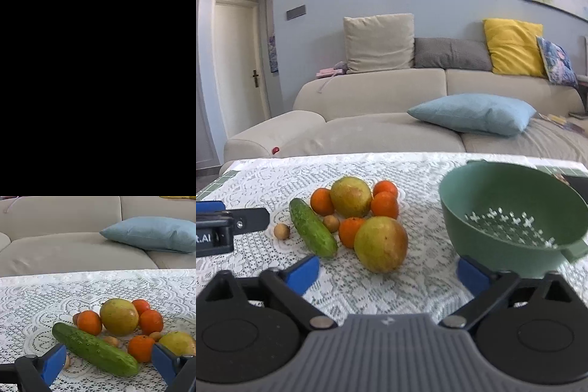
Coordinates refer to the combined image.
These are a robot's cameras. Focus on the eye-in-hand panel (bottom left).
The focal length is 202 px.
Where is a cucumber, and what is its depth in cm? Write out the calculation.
Position in the image: (94, 352)
Opposite edges: (88, 362), (101, 338)
Size in pixels = sqrt((101 - 88)**2 + (362 - 338)**2) = 27 px
Physical size ~ 3.8 cm
Depth = focal length * physical size / size in pixels = 202 * 3.8 / 27 = 28.4 cm
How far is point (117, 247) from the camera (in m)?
0.835
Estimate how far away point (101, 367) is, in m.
0.271
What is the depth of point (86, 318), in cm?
33.0
